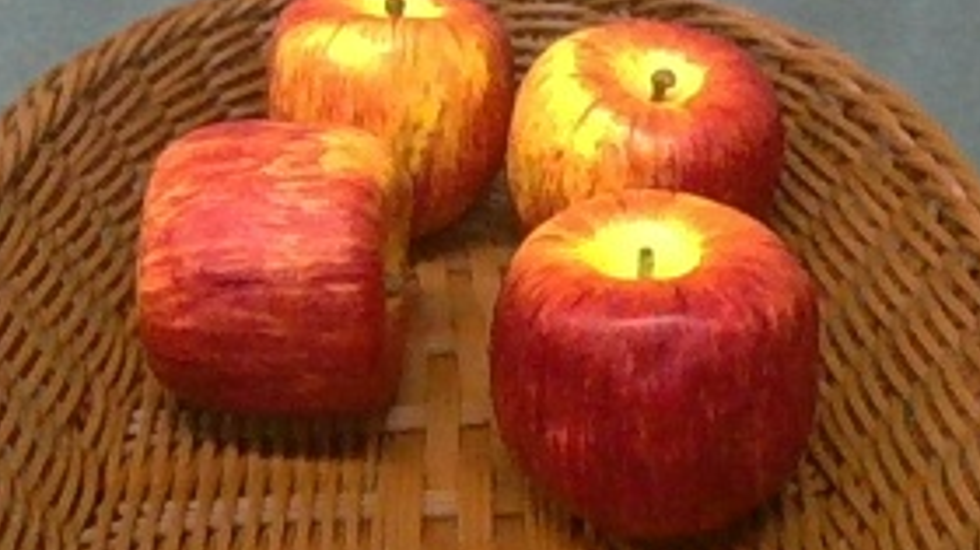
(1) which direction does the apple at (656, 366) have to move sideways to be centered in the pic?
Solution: left
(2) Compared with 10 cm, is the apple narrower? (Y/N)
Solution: Y
